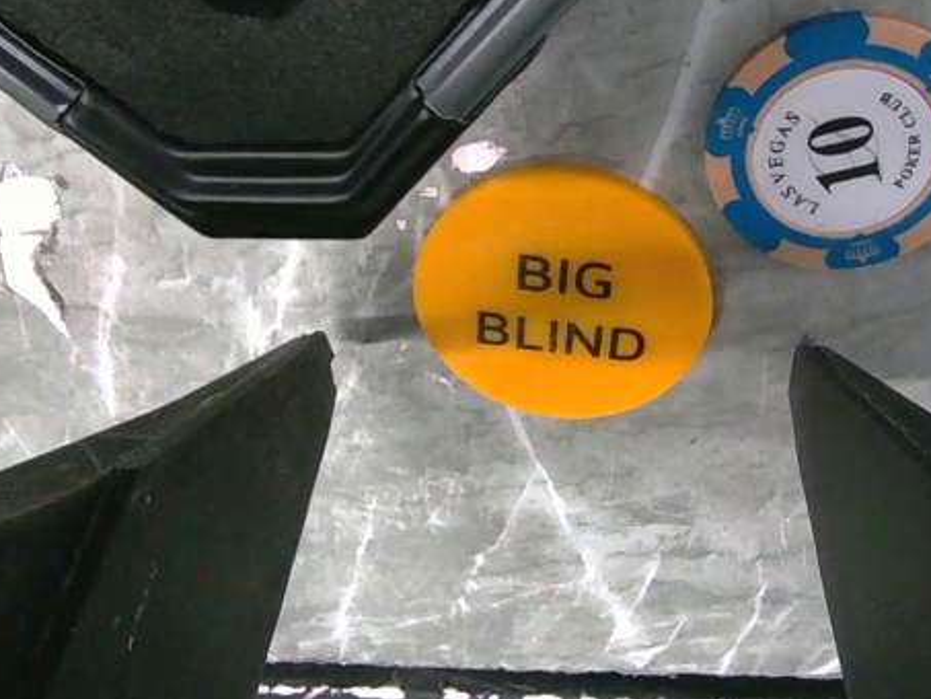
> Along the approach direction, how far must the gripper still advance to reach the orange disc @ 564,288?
The orange disc @ 564,288: 0.6 centimetres.
